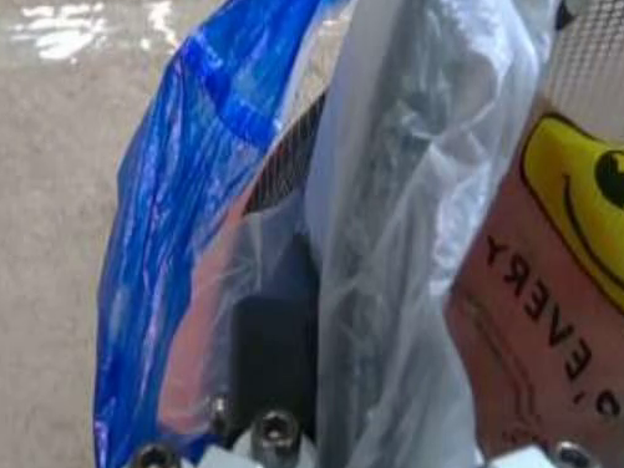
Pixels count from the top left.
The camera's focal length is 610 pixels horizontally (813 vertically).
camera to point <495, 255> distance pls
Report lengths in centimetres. approx. 23.6 centimetres
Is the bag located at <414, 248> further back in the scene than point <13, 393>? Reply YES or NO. NO
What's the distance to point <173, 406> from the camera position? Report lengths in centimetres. approx. 13.6 centimetres
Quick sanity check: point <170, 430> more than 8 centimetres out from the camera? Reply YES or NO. YES
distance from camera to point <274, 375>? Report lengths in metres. approx. 0.111 metres
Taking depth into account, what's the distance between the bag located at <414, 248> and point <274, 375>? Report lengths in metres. approx. 0.033 metres
